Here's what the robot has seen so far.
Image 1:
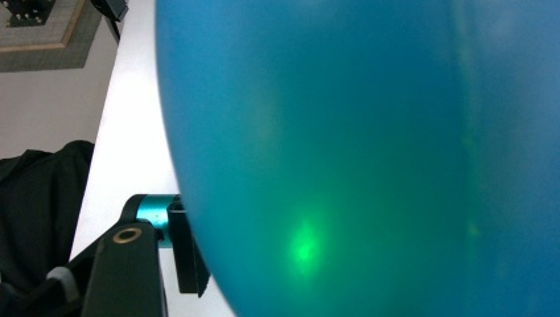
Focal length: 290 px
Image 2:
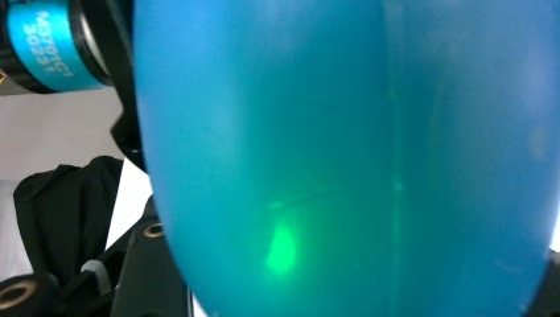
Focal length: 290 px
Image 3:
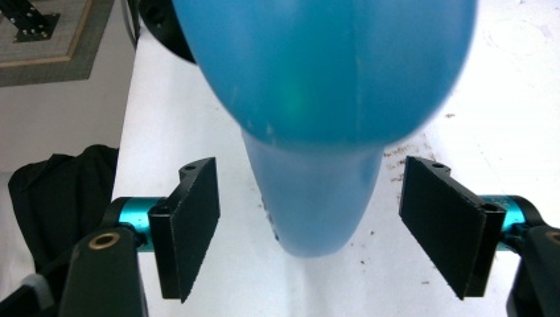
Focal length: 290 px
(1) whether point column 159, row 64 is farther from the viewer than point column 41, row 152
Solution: no
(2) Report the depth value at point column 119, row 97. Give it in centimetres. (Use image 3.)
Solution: 103.2 centimetres
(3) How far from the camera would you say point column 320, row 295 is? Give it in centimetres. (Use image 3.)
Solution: 19.0 centimetres
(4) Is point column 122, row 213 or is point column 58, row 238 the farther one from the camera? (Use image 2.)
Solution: point column 58, row 238
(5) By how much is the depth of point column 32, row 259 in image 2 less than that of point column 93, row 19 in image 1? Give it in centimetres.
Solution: 84.3 centimetres
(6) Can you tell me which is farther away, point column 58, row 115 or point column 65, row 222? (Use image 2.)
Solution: point column 58, row 115
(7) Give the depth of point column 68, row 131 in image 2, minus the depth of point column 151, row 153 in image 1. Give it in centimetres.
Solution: 82.2 centimetres
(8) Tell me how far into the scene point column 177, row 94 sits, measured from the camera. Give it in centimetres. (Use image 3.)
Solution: 28.2 centimetres
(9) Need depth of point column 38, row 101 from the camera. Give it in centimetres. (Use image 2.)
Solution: 113.9 centimetres
